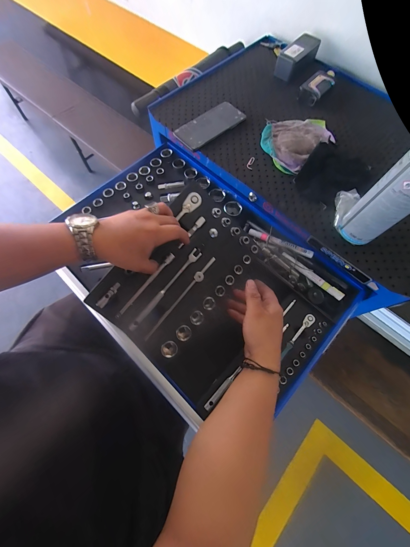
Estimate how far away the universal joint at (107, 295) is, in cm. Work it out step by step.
Edges: (120, 283), (98, 307)
Actual size ≈ 5.5 cm
Size in the image = √((120 - 98)² + (307 - 283)²) = 33 px
Focal length ≈ 230 px
Depth = focal length · actual size / size in the image = 230 · 5.5 / 33 = 38.3 cm
